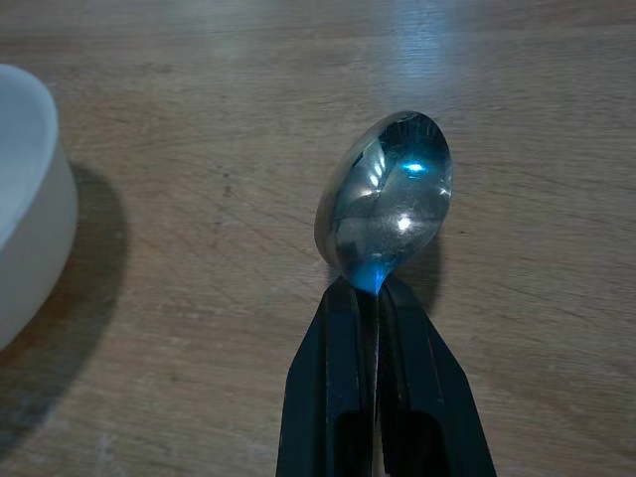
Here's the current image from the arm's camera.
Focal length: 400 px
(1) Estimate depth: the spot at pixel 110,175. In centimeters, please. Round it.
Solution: Roughly 16 centimeters
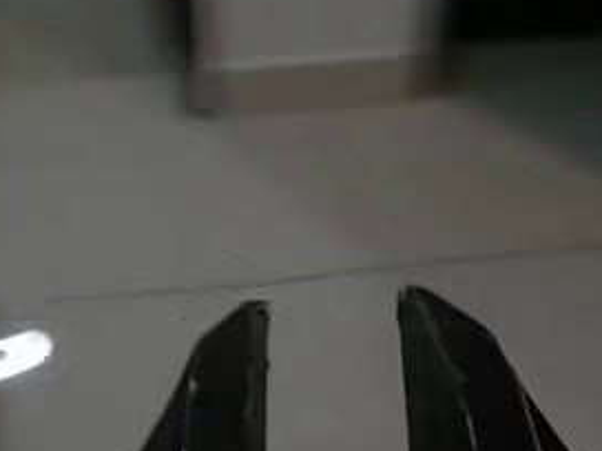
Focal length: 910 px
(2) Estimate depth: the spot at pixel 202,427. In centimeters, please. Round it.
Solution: Roughly 8 centimeters
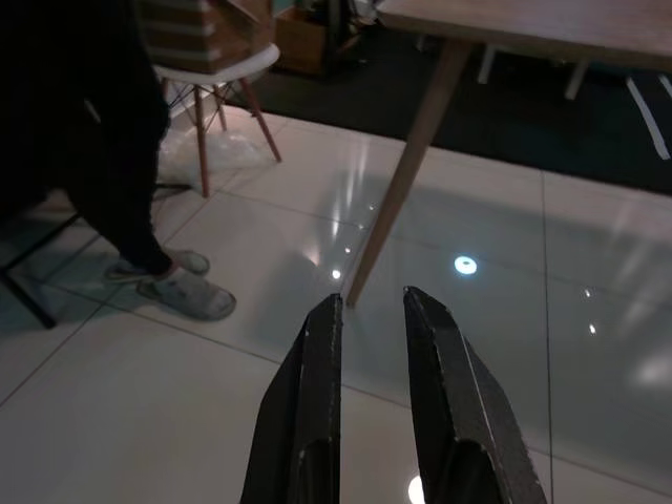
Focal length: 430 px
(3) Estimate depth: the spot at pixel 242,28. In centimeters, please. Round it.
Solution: Roughly 120 centimeters
